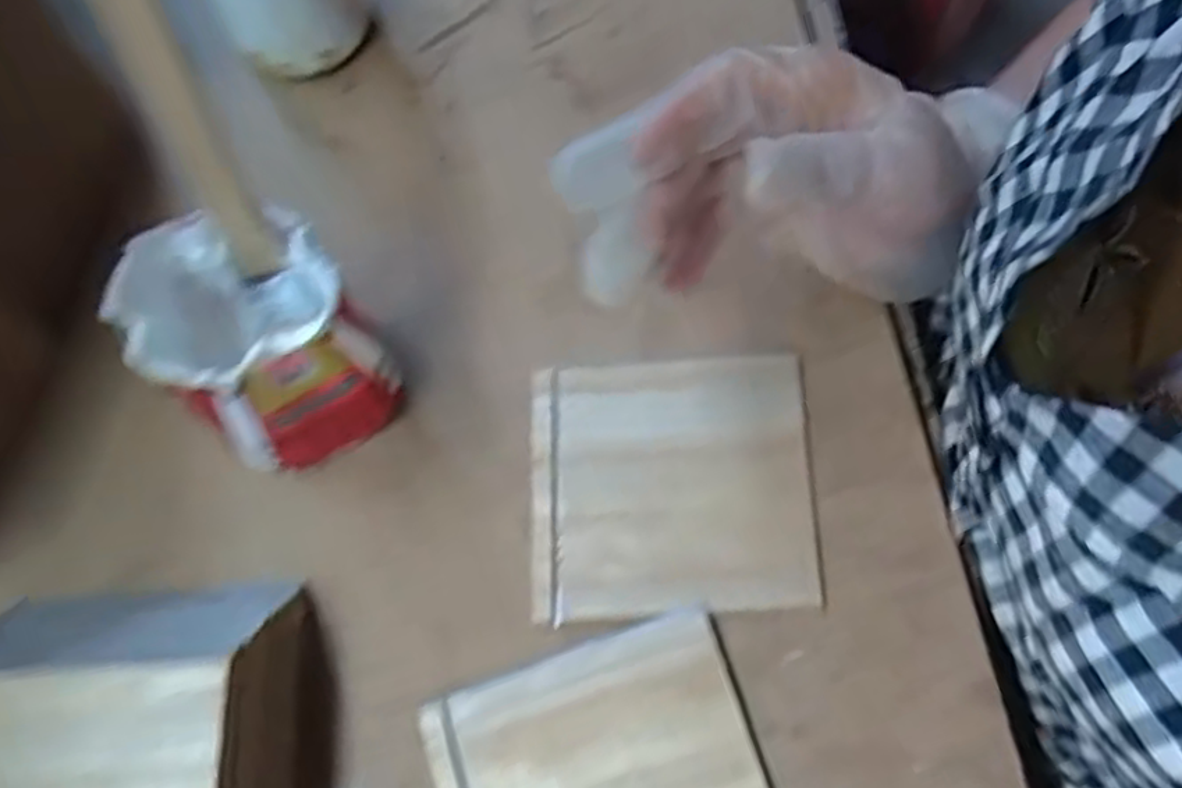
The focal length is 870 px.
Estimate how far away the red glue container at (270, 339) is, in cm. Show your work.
Edge pixels: (172, 219), (325, 461)
Physical size ≈ 10.6 cm
Size in pixels = sqrt((325 - 172)^2 + (461 - 219)^2) = 286 px
Depth = focal length * physical size / size in pixels = 870 * 10.6 / 286 = 32.2 cm
